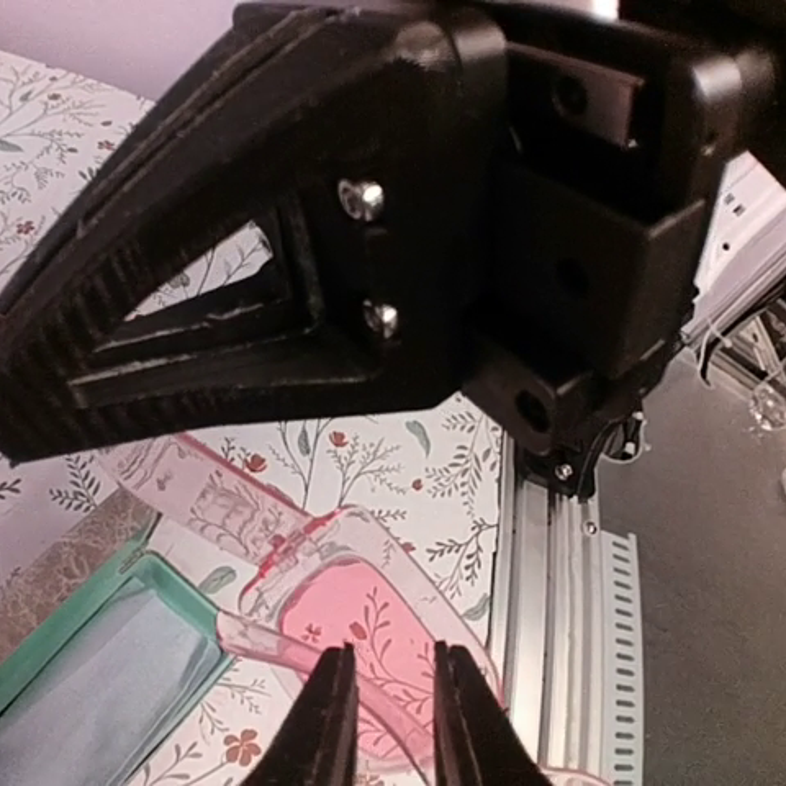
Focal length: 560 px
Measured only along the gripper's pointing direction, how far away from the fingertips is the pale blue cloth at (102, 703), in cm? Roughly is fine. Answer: The pale blue cloth at (102, 703): 5 centimetres.
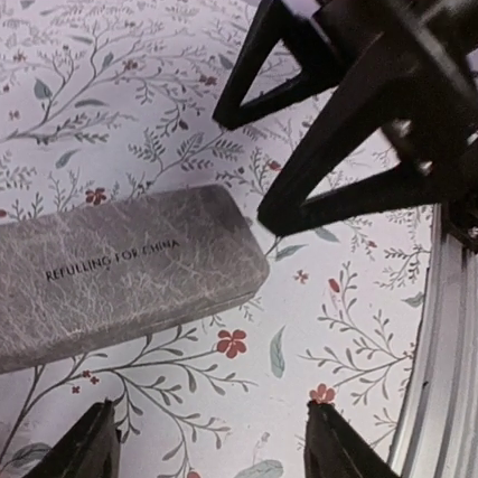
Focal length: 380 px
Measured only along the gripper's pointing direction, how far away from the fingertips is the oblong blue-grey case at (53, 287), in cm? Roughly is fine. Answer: The oblong blue-grey case at (53, 287): 7 centimetres.
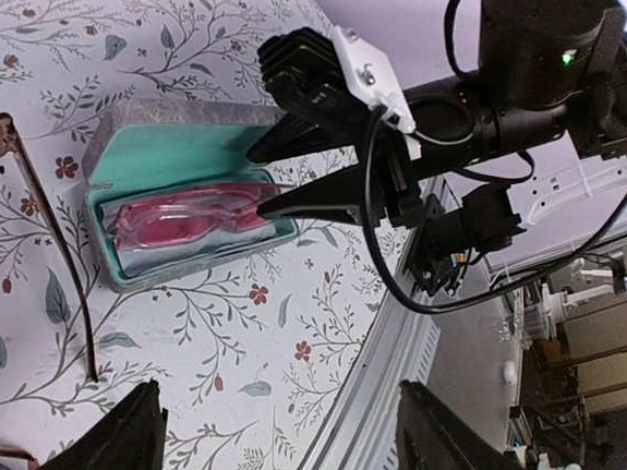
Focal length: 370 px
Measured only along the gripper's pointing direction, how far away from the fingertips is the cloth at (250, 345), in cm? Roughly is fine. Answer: The cloth at (250, 345): 13 centimetres.
